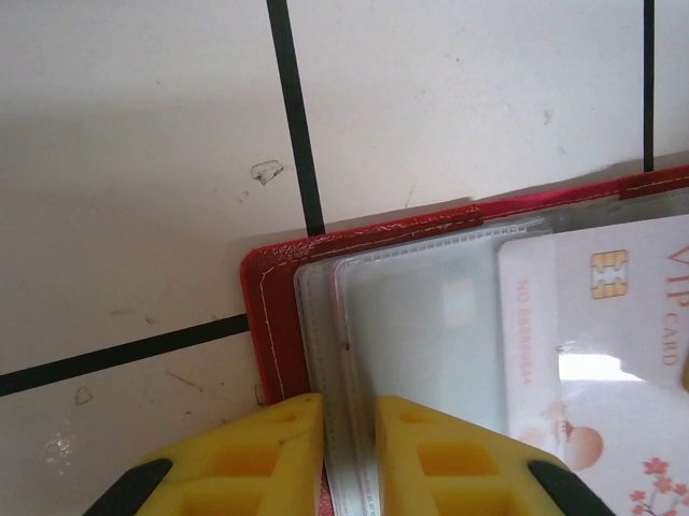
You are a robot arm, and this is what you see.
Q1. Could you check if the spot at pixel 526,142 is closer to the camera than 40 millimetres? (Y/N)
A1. N

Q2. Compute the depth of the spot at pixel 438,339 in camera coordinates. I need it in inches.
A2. That's 3.8 inches.

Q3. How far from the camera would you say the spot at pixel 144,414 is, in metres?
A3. Estimated at 0.086 metres.

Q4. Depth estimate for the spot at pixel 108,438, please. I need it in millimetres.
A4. I'd estimate 85 millimetres.

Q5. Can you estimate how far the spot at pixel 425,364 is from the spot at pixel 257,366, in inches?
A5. 1.5 inches

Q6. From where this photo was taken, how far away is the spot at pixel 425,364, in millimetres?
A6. The spot at pixel 425,364 sits about 96 millimetres away.

